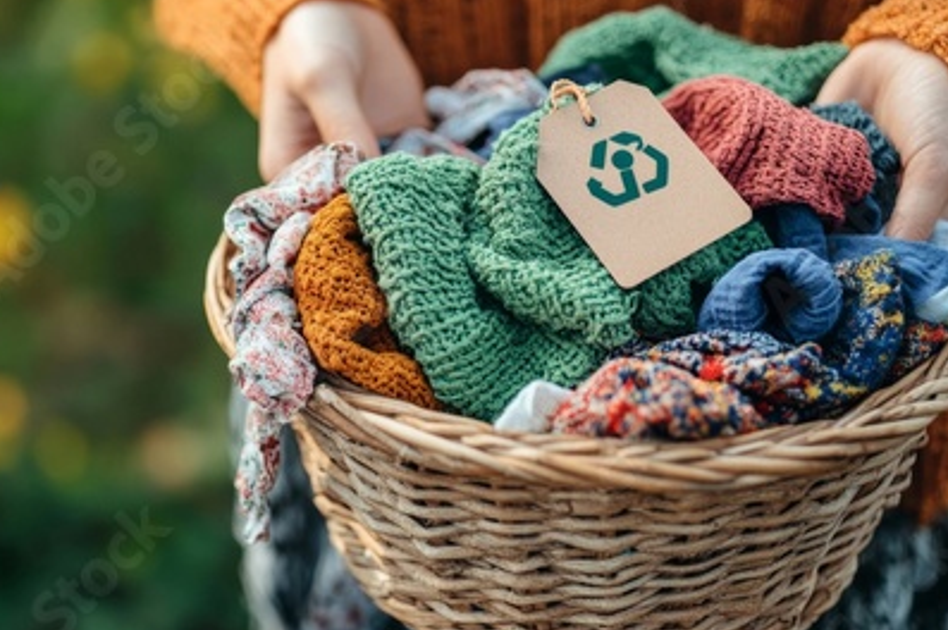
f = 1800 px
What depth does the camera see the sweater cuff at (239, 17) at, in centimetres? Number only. 97.6
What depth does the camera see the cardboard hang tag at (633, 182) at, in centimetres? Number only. 83.5
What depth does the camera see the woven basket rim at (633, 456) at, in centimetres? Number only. 73.3
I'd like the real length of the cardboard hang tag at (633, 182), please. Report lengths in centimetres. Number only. 10.0
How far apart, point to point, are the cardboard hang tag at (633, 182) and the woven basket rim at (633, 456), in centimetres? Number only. 15.6
